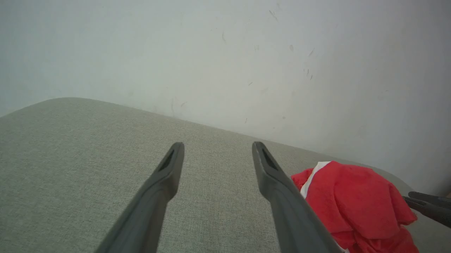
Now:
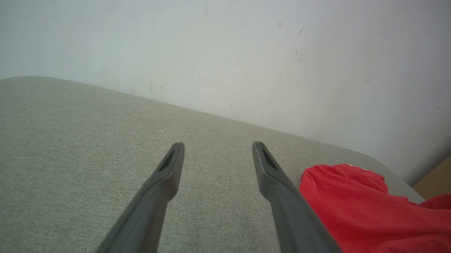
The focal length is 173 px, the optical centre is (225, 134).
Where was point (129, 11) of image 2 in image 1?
[155, 40]
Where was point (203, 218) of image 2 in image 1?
[223, 228]
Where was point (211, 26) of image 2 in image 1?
[227, 51]
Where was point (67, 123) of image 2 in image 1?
[106, 141]
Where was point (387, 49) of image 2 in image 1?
[398, 67]
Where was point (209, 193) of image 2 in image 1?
[228, 205]
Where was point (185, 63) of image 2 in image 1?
[203, 84]
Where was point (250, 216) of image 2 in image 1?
[266, 229]
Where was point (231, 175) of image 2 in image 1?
[248, 190]
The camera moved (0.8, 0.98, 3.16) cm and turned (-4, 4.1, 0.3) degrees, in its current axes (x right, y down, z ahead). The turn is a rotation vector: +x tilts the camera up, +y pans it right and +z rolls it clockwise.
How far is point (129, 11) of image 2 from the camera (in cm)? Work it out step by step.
In image 1: (155, 40)
Lens distortion: too large to triangulate
Estimated depth ≈ 43.2 cm
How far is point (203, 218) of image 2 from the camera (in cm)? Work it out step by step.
In image 1: (223, 228)
Lens distortion: small
With the camera's turn undone = (223, 228) rotated by (4, -4.1, -0.3) degrees = (211, 213)
Parallax in x = 211 − 203 = 8 px, too small to triangulate
Estimated depth ≈ 19.4 cm
